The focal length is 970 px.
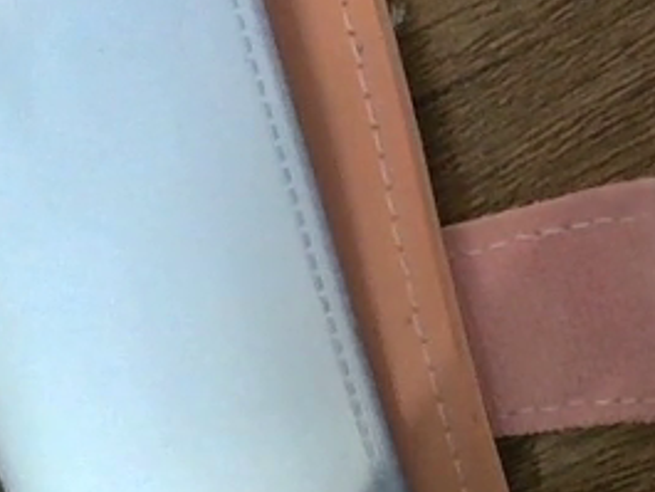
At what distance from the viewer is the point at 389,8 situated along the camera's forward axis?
0.308ft

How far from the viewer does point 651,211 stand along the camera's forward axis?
86mm

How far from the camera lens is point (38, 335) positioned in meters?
0.108

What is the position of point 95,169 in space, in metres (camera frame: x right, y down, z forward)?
(-0.023, -0.008, 0.100)

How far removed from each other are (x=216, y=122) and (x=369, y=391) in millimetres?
29

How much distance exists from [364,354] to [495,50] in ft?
0.103

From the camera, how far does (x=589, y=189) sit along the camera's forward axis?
88mm

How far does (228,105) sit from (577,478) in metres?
0.049

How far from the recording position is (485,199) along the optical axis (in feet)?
0.303

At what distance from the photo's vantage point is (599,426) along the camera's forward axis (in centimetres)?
9.0

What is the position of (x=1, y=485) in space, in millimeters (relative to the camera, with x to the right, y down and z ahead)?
(-37, 27, 114)

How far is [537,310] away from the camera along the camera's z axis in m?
0.091

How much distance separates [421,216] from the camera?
0.090m

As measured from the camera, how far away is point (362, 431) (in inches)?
3.64

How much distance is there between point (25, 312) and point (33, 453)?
0.64 inches

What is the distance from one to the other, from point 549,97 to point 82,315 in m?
0.053

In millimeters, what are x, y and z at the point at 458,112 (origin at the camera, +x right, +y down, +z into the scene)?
(13, -13, 93)

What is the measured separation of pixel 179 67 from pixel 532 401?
0.046 metres
